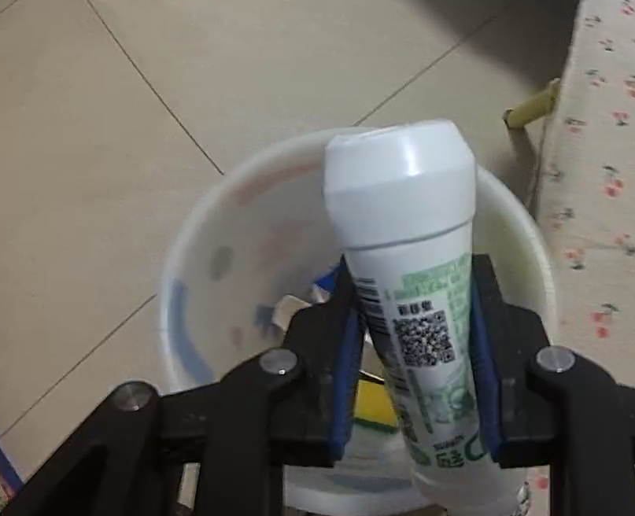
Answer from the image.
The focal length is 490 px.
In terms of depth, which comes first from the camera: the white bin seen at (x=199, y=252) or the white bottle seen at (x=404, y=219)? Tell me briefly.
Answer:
the white bottle
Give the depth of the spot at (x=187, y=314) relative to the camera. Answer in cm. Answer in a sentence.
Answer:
The spot at (x=187, y=314) sits about 23.9 cm away.
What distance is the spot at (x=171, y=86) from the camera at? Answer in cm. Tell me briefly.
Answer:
Close to 59.6 cm.
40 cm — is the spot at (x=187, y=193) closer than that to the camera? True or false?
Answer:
false
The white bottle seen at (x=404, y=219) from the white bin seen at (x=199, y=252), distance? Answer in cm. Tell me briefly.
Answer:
Somewhere around 17.5 cm.
